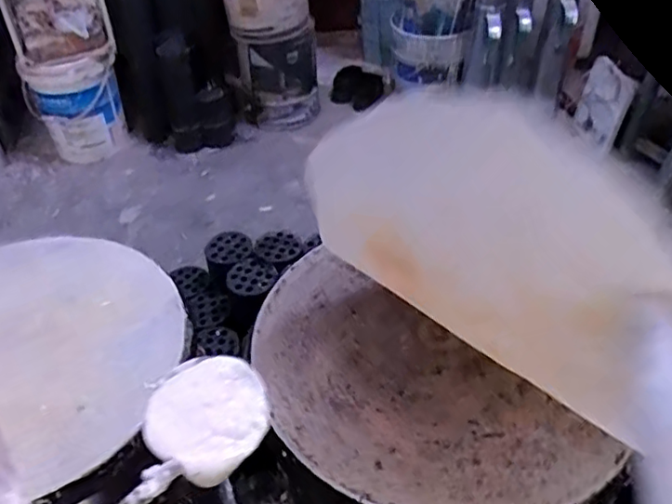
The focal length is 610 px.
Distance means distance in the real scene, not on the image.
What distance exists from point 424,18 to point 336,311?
2000 mm

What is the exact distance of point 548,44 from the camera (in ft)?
7.997

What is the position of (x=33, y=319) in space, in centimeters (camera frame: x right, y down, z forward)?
(-35.0, 7.8, 67.5)

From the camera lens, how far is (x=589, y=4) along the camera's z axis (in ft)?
8.499

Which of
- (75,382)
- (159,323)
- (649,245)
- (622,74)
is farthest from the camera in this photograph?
(622,74)

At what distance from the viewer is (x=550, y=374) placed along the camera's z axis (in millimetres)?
429

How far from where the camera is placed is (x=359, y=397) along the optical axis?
0.580 meters

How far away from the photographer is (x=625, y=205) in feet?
1.259

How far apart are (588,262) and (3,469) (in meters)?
0.380

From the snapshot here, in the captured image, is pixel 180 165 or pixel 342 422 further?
pixel 180 165

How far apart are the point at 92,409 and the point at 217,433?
206 mm

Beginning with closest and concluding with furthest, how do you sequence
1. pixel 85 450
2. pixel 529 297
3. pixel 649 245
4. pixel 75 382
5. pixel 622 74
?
1. pixel 649 245
2. pixel 529 297
3. pixel 85 450
4. pixel 75 382
5. pixel 622 74

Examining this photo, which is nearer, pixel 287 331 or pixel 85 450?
pixel 85 450

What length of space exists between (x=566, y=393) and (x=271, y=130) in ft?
8.146

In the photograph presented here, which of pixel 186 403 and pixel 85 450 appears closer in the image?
pixel 186 403

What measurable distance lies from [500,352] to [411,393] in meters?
0.140

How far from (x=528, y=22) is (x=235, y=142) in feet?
4.060

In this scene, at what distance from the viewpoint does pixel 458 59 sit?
2.557 metres

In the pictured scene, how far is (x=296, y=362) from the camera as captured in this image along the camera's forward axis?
62.1 centimetres

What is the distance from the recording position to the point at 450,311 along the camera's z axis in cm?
49.9

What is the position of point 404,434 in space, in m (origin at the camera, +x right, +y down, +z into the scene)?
(0.062, 0.166, 0.549)

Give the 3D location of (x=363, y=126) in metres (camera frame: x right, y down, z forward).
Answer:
(0.021, -0.099, 0.492)

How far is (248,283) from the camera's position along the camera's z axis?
1208mm
